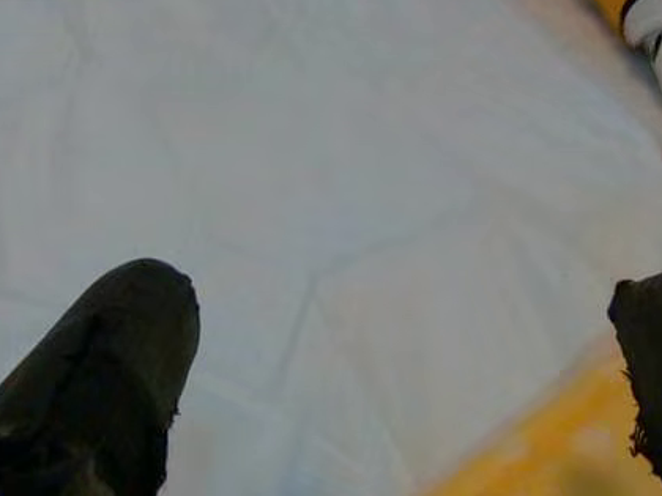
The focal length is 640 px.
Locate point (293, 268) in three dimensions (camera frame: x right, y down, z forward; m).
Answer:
(-0.013, 0.007, 0.232)

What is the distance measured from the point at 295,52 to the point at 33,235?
147mm

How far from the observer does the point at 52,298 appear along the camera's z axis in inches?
8.75

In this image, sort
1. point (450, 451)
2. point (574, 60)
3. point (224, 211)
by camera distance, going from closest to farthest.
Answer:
point (450, 451), point (224, 211), point (574, 60)

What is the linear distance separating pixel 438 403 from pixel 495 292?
4.9 centimetres

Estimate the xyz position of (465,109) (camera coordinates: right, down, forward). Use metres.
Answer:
(0.061, -0.063, 0.287)

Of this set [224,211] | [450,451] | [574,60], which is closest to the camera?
[450,451]

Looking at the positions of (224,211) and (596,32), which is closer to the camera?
(224,211)

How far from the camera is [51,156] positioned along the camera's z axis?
0.859ft

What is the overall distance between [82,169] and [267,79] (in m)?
0.091

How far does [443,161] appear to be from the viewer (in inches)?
10.48

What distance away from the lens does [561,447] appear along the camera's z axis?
0.571ft

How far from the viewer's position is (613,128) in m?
0.279

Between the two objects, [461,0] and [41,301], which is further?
[461,0]

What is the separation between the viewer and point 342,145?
0.271 m

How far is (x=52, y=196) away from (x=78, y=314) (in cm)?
18.5

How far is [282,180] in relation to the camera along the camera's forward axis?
258mm

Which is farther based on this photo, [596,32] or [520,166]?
[596,32]

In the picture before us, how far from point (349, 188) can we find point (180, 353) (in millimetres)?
171

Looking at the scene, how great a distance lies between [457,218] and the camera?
24.7 centimetres

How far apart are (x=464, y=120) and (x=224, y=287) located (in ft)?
0.432

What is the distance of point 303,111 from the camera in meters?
0.284

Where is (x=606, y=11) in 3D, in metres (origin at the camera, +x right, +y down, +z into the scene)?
(0.137, -0.118, 0.311)
